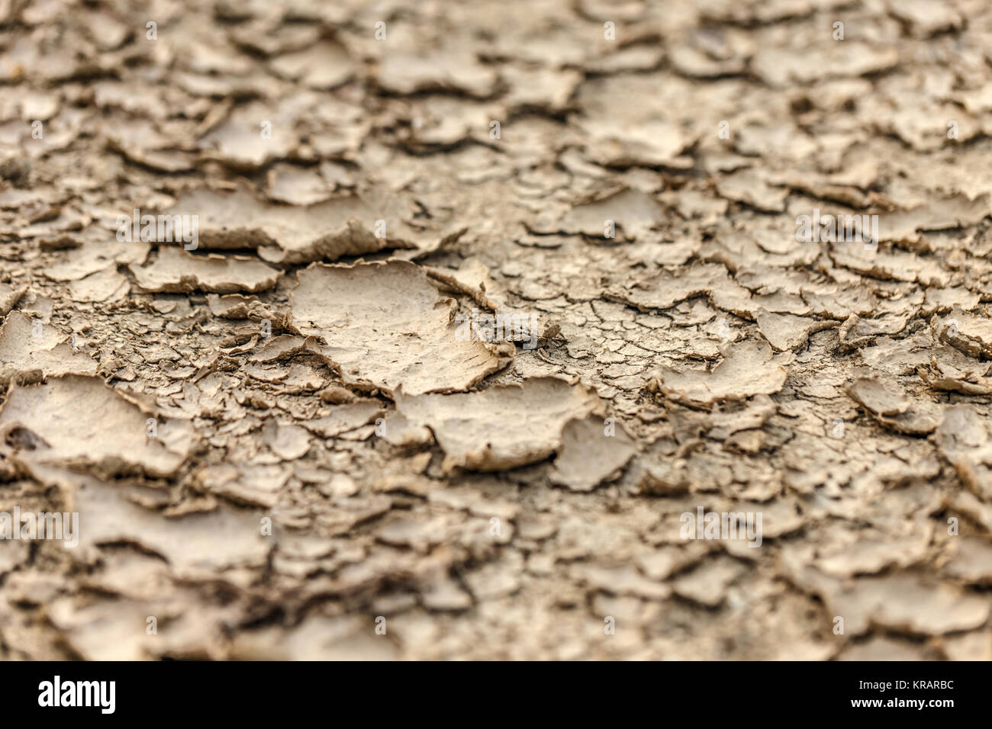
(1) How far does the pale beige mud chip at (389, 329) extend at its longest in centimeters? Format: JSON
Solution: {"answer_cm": 4.4}
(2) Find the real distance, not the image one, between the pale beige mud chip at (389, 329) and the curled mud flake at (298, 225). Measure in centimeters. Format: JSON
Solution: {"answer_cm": 3.9}
